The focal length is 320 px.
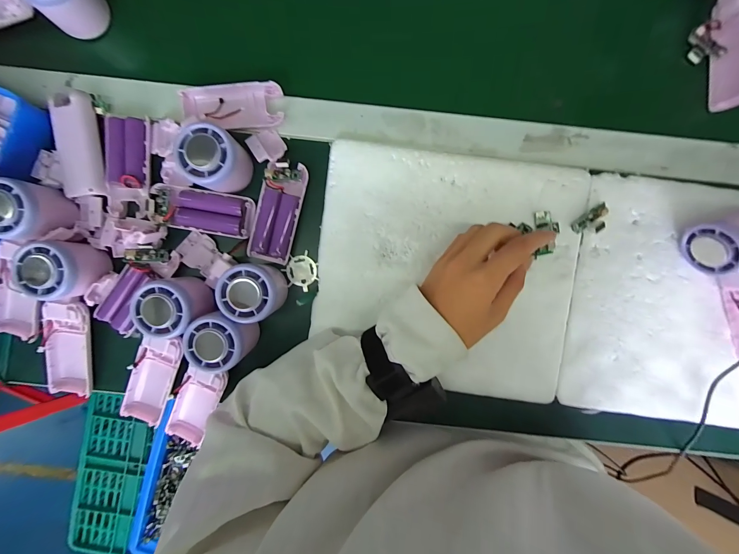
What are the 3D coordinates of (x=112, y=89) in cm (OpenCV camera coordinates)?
(-26.9, -19.6, 33.3)

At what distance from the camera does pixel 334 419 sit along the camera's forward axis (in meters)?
0.279

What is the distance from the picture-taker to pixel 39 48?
1.149ft

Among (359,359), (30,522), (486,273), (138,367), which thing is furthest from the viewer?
(30,522)

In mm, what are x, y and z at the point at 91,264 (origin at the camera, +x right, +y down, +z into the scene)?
(-272, -12, 311)

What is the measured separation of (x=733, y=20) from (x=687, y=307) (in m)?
0.286

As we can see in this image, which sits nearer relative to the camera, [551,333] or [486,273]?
[486,273]

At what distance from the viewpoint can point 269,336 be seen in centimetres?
34.7

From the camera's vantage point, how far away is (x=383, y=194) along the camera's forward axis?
1.099ft

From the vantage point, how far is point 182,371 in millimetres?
334

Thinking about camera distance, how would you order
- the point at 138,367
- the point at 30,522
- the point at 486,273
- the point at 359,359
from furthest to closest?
the point at 30,522, the point at 138,367, the point at 359,359, the point at 486,273

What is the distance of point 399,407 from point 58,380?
0.359 m

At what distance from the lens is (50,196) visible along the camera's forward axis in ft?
1.012

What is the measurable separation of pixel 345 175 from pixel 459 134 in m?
0.130

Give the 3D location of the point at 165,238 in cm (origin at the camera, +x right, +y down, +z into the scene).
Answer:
(-21.7, -4.1, 33.8)

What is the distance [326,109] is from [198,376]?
31.2 cm

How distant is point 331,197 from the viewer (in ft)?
1.096

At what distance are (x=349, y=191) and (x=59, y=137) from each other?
11.61 inches

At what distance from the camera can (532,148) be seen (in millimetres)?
340

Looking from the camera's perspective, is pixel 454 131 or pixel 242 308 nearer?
pixel 242 308

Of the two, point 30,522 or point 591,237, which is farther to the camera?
point 30,522

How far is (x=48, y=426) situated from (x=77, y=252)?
1221 millimetres

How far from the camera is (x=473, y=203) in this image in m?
0.335
